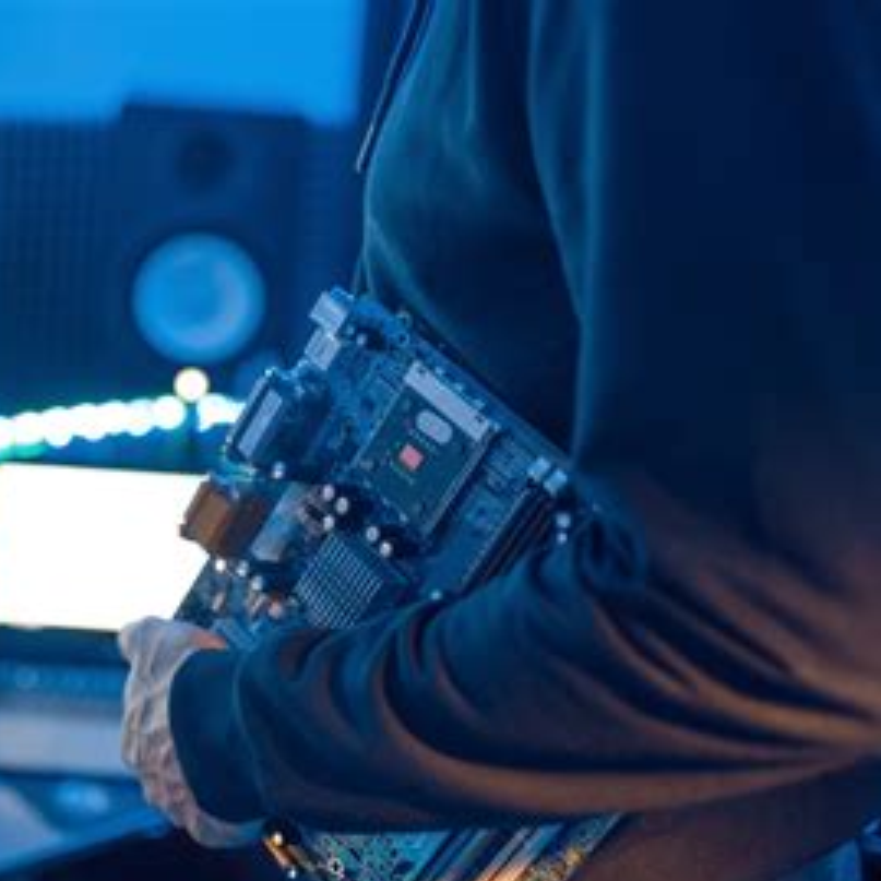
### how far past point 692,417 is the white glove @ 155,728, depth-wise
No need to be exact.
26 cm more distance.

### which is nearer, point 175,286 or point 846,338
Point 846,338, by the look of it.

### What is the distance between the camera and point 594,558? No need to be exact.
About 115 cm from the camera.

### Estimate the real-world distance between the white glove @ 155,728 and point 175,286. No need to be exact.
Close to 65 cm.

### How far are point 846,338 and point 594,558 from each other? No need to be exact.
approx 15 cm

